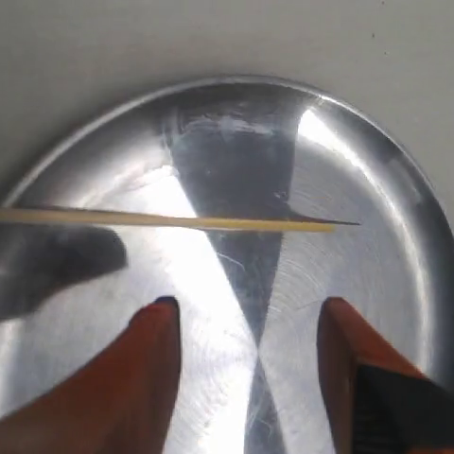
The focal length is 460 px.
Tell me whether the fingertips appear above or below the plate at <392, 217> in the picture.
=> Below.
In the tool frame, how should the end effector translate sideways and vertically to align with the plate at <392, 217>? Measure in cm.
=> Right: 7.5 centimetres, down: 2.1 centimetres.
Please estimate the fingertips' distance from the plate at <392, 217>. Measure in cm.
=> 15.1 centimetres.
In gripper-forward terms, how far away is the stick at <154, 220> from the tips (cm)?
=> 7.6 centimetres.
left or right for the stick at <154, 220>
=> Left.
